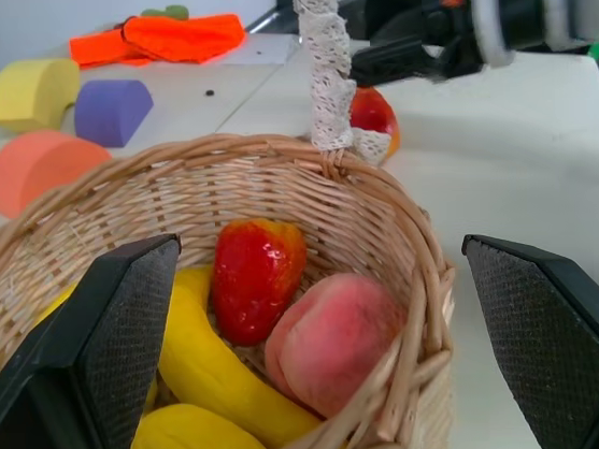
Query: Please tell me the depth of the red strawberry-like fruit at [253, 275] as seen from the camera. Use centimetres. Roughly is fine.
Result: 22 centimetres
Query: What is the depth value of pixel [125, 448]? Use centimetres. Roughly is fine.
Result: 7 centimetres
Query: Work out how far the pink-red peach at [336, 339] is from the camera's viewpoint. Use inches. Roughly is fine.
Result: 7 inches
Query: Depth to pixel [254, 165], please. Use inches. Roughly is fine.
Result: 10 inches
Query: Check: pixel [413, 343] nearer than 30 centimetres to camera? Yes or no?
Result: yes
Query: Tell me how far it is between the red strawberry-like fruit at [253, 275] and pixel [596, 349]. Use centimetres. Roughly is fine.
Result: 17 centimetres
